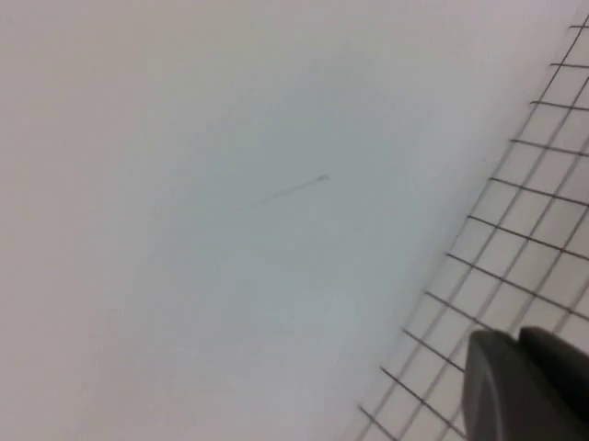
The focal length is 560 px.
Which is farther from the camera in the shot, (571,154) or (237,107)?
(571,154)

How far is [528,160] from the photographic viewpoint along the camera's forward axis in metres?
0.657

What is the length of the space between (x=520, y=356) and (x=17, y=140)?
36.0 cm

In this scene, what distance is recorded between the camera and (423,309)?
0.641m

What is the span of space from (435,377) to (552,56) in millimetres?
379

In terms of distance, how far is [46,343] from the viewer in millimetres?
436

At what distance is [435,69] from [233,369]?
0.357 m

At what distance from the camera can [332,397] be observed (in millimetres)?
636

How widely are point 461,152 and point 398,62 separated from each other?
0.458 ft

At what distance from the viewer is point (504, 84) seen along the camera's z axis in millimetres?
608

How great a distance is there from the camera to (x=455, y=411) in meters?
0.551

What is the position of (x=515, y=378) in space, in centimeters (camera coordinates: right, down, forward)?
(3.5, 2.3, 8.9)

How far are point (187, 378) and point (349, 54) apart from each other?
330 mm

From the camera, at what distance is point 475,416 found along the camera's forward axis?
0.105 metres

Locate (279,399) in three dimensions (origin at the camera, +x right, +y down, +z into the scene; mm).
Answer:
(-13, 177, 595)

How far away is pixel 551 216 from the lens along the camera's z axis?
0.600m

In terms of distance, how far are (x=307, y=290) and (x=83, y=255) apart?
0.743ft

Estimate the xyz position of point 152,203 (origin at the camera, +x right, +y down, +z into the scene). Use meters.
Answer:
(-0.111, -0.024, 0.446)

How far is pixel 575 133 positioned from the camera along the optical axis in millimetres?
635

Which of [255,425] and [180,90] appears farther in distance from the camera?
[255,425]
